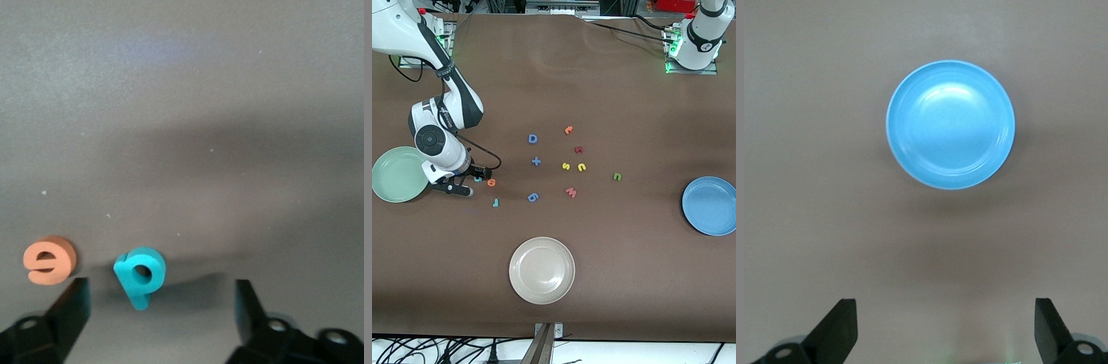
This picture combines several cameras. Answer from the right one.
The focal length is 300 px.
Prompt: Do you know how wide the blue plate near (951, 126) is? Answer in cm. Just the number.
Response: 19.8

